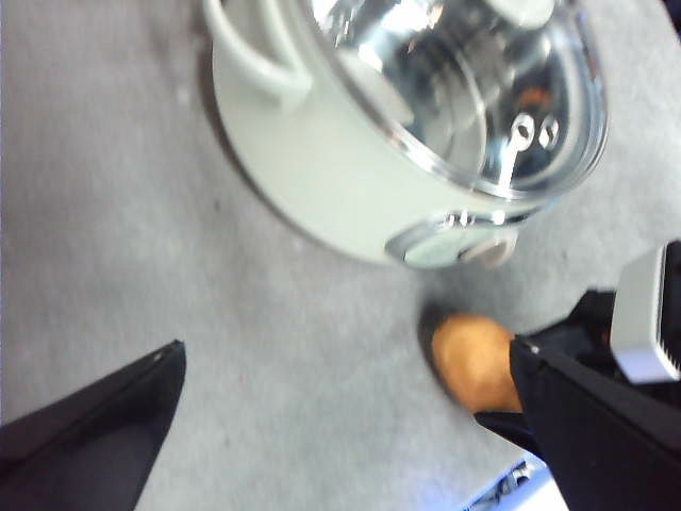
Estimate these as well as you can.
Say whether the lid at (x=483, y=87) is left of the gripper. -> no
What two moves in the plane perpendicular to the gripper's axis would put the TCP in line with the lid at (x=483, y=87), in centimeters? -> Shift 11.1 centimeters right and 6.2 centimeters up.
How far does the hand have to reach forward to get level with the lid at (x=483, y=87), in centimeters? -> Still 30.8 centimeters.
